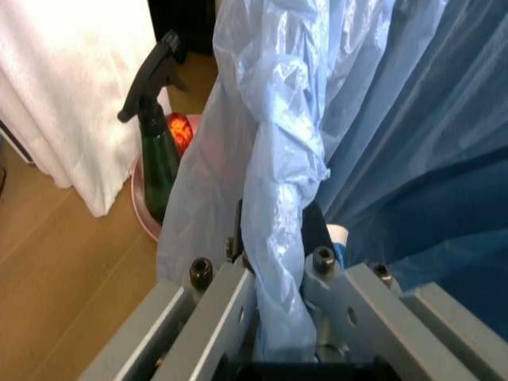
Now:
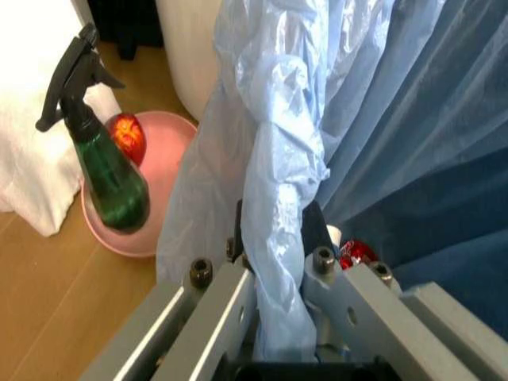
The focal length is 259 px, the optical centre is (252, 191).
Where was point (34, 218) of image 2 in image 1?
[91, 199]
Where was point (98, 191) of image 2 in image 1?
[154, 183]
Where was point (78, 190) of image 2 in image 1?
[128, 179]
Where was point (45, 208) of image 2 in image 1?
[100, 191]
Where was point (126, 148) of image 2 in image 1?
[178, 146]
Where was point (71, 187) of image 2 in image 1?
[122, 175]
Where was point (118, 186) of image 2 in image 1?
[171, 180]
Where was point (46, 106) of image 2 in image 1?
[128, 100]
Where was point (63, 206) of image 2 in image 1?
[113, 191]
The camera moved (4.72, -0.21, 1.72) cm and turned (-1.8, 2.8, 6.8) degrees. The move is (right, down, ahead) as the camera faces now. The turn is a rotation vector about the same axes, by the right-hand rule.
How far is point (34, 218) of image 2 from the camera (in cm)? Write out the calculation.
Match in image 1: (91, 199)
Lens distortion: small, but non-square pixels can throw off triangulation
Estimated depth ≈ 37.2 cm
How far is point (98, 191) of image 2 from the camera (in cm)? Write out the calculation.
Match in image 1: (154, 183)
Lens distortion: small
Without the rotation = (154, 183) rotated by (1.8, -2.8, -6.8) degrees = (138, 187)
Shift in x = 138 - 98 = 40 px
Pixels from centre = 138 - 252 = -114 px
Depth = (focal length × move right - pixels from centre × move ahead) / shift = (259 × 4.72 - (-114) × 1.72) / 40 = (1222.48 - (-196.08)) / 40 = 1418.56 / 40 = 35.5 cm
